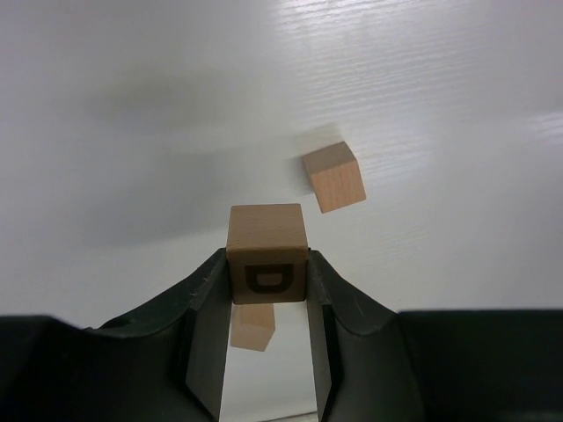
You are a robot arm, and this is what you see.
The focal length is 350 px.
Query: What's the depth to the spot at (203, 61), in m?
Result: I'd estimate 0.192 m.
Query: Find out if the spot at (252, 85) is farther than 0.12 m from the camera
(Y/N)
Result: Y
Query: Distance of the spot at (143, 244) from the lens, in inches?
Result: Estimated at 10.0 in.
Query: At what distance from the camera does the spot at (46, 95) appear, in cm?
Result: About 19.5 cm.
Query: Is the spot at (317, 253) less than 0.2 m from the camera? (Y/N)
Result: Y
